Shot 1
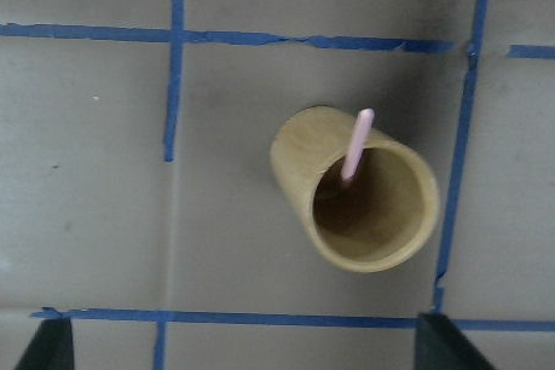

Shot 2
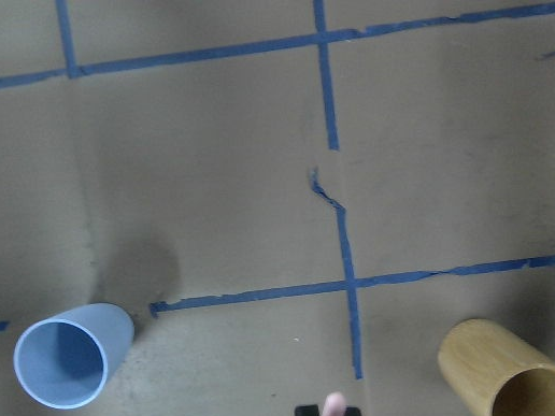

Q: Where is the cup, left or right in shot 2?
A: left
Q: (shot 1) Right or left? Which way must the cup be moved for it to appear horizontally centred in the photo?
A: left
